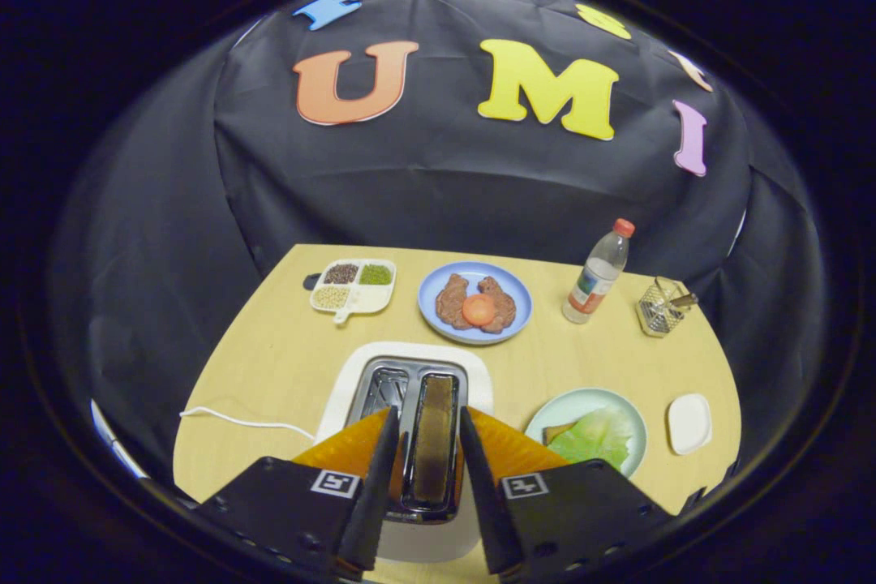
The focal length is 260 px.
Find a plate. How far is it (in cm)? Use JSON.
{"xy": [474, 270], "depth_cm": 53.3}
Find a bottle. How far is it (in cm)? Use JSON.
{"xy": [608, 258], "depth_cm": 34.9}
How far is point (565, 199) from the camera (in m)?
0.59
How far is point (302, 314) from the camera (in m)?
0.44
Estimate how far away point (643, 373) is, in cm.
35.5
